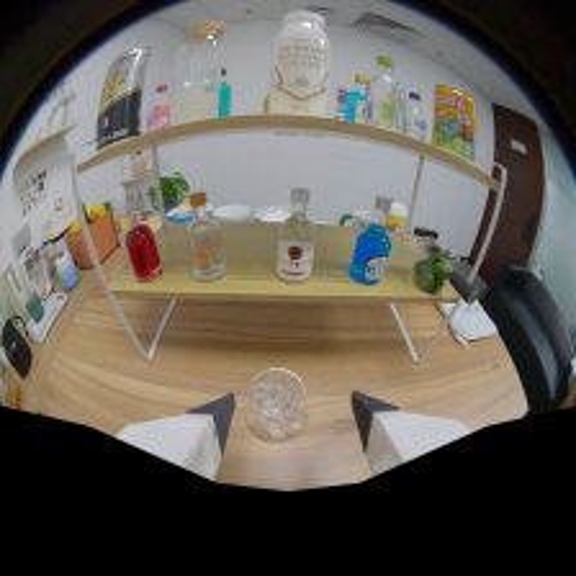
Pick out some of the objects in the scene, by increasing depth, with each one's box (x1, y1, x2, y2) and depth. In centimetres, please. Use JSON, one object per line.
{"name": "clear glass bottle", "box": [185, 193, 226, 283], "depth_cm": 21.0}
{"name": "clear glass bottle", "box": [278, 188, 316, 283], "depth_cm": 21.2}
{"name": "red bottle", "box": [126, 213, 162, 283], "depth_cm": 21.5}
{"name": "blue bottle", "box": [350, 195, 391, 285], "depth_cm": 22.5}
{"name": "clear glass cup", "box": [244, 368, 309, 442], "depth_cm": 23.9}
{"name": "two-tier shelf rack", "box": [72, 116, 507, 363], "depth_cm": 30.9}
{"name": "green potted plant", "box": [149, 172, 190, 213], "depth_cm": 117.2}

